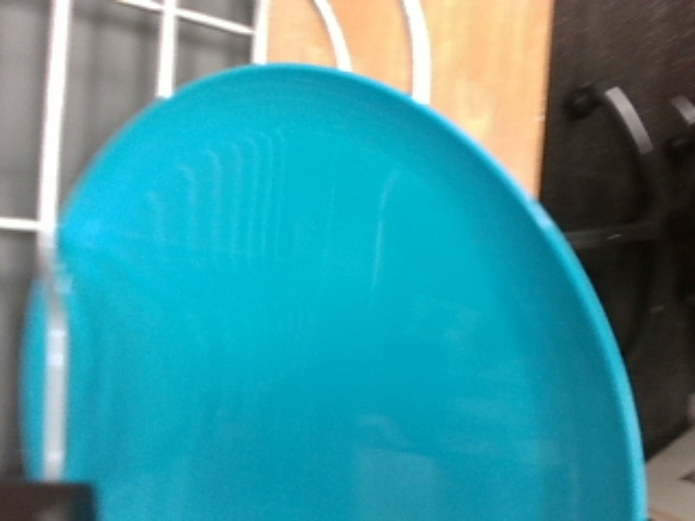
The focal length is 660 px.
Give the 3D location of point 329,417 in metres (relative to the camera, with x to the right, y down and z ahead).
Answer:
(-0.007, 0.037, 0.157)

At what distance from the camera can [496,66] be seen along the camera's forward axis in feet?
1.153

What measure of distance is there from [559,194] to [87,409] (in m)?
1.320

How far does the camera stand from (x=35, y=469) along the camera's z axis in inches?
7.89

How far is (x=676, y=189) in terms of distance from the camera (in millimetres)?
1441

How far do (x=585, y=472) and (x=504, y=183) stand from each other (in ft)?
0.181

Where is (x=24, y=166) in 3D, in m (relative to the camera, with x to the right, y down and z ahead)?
(-0.105, -0.029, 0.211)

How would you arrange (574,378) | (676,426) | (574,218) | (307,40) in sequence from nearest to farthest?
(574,378)
(307,40)
(574,218)
(676,426)

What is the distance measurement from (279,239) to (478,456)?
70 mm

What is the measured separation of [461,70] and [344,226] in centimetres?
21.2

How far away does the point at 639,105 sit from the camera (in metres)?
1.531

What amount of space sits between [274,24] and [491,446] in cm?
20.3

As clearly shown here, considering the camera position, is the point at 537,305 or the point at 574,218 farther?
the point at 574,218

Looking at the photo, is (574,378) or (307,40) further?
(307,40)

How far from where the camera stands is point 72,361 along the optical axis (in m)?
0.196

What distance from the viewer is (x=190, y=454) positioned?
179 mm

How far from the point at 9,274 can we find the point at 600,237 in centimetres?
122.4

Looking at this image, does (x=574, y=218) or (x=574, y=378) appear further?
(x=574, y=218)

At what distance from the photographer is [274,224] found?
16.5 centimetres

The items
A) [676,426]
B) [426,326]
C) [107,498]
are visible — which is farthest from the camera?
[676,426]

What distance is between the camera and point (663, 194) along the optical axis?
134.1cm

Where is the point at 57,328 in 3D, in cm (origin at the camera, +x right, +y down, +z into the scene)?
(-7.6, 1.8, 16.9)

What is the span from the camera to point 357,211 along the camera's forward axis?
6.00 inches
